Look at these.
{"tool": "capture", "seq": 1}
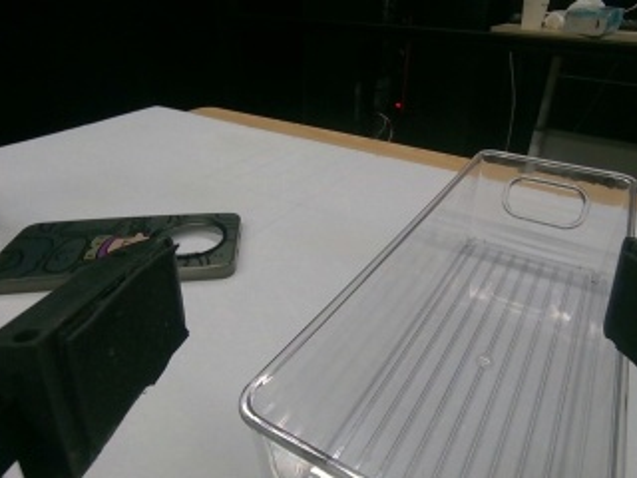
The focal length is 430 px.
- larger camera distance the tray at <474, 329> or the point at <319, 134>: point at <319, 134>
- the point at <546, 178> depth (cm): 27.7
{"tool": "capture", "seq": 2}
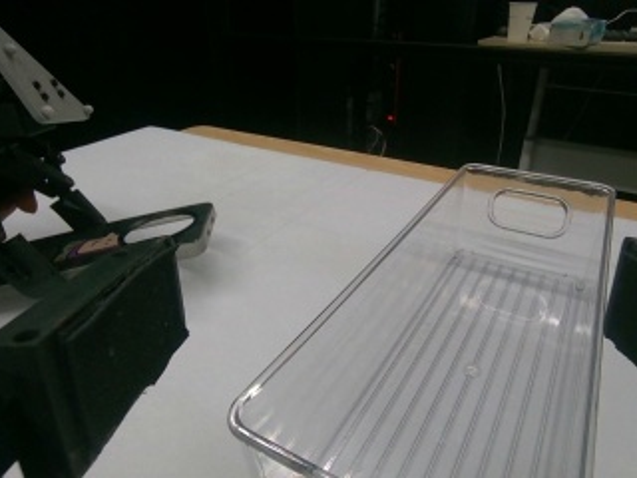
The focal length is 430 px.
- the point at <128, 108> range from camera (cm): 144.2
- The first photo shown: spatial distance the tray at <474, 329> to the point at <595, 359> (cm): 6.7
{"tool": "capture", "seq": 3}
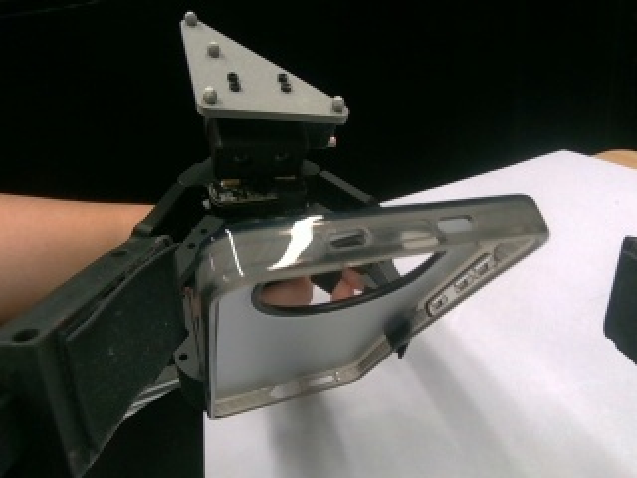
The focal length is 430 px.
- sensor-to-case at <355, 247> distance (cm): 7.8
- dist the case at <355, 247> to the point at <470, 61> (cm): 133.0
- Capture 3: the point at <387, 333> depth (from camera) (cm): 18.6
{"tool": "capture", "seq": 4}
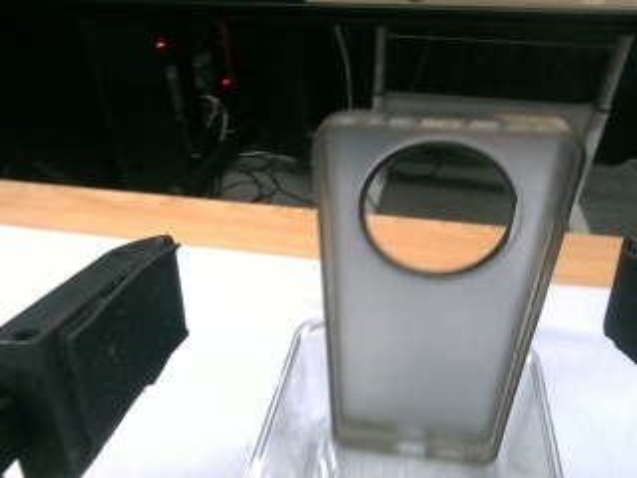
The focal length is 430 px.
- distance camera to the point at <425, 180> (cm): 185.9
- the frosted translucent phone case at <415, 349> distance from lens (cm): 17.8
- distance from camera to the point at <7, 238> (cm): 39.1
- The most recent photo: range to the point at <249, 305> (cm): 30.7
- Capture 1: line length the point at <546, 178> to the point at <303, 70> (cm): 135.2
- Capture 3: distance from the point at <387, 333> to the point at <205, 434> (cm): 14.4
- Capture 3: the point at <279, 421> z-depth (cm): 26.1
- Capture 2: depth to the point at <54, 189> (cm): 34.3
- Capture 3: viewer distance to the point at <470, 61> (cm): 122.1
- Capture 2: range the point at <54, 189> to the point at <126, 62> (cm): 124.2
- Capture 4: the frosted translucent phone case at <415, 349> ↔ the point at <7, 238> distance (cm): 37.4
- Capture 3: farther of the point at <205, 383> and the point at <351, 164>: point at <351, 164>
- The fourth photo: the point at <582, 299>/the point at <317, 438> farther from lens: point at <582, 299>
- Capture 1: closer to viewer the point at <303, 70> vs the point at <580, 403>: point at <580, 403>
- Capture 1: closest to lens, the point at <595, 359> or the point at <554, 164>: point at <595, 359>
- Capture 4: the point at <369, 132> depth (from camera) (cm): 13.0
